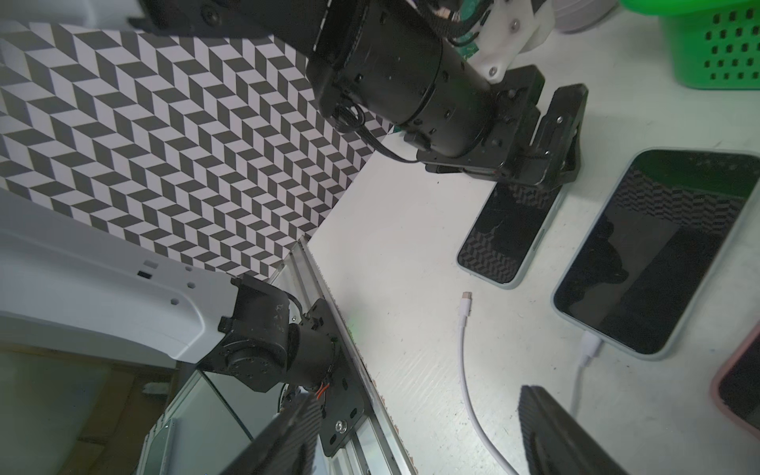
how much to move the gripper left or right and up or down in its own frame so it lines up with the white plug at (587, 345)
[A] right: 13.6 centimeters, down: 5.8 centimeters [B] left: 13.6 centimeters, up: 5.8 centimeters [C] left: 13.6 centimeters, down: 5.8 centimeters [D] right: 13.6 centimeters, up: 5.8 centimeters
[A]
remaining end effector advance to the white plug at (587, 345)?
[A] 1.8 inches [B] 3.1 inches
[B]
